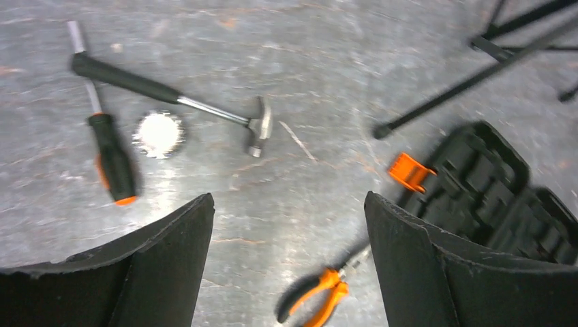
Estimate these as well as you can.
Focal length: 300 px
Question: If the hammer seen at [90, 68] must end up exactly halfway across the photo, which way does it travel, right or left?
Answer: Right

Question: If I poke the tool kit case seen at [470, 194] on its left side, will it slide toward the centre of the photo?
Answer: No

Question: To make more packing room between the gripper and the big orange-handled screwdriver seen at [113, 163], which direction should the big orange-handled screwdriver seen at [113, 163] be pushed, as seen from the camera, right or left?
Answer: Left

